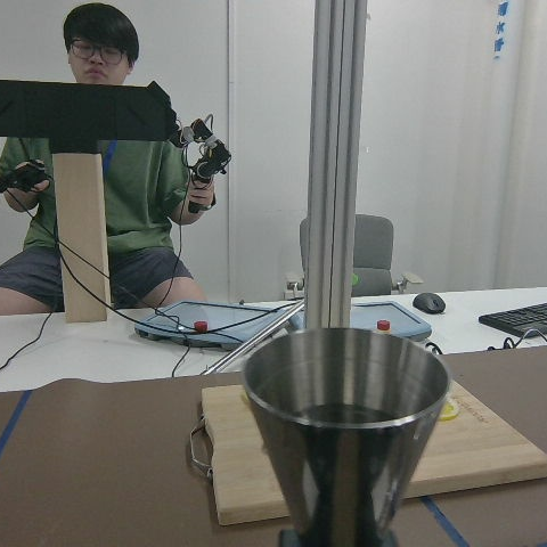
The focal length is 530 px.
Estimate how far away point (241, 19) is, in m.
2.453
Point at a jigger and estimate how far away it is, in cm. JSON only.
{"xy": [324, 441], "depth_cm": 15.1}
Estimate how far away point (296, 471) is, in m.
0.159
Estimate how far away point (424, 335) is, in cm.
117.7
